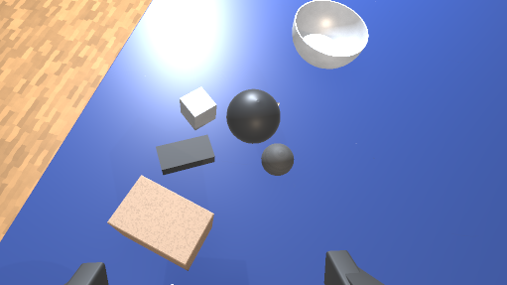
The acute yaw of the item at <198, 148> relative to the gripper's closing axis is 16°.
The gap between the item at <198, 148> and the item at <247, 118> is 1 in.
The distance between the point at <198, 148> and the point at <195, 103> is 2 in.
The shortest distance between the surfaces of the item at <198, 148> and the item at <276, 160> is 2 in.
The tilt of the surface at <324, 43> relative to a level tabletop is 0°.
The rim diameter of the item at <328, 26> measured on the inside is 4 in.
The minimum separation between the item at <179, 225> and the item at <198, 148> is 1 in.
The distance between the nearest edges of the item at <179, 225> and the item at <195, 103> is 4 in.
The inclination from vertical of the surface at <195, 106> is 89°.
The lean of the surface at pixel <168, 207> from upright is 90°.
